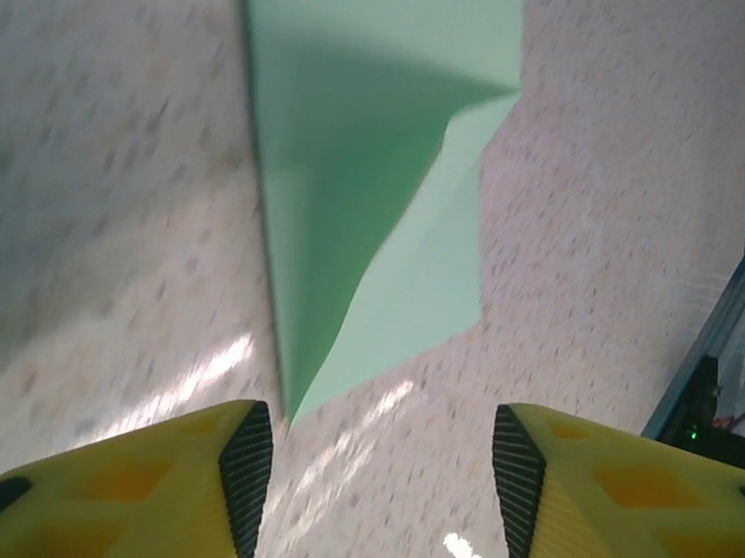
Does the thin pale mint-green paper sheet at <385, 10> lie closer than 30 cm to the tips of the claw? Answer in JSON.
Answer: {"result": true}
